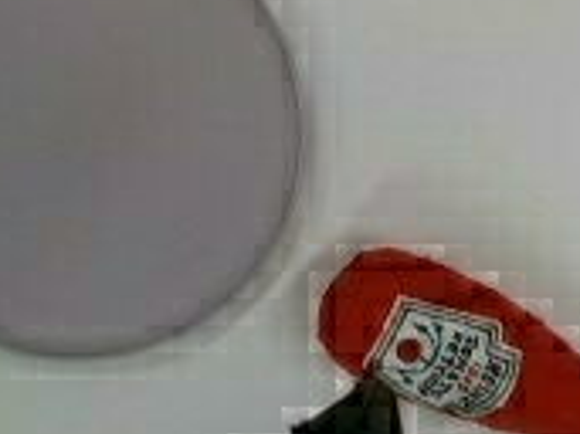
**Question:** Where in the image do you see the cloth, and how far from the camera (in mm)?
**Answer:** I don't see the cloth anywhere in the frame.

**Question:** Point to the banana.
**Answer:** This image doesn't seem to have a banana in it.

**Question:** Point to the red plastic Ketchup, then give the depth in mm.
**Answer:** (486,367), 527 millimetres

